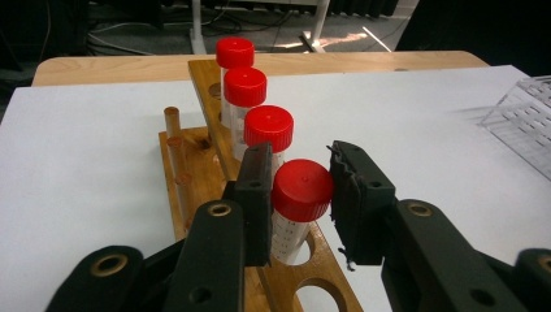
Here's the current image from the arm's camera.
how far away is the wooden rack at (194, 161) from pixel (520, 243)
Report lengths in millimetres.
310 mm
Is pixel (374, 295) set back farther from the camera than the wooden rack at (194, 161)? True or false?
False
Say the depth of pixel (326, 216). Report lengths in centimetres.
24.8 cm
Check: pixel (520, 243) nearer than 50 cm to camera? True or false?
True
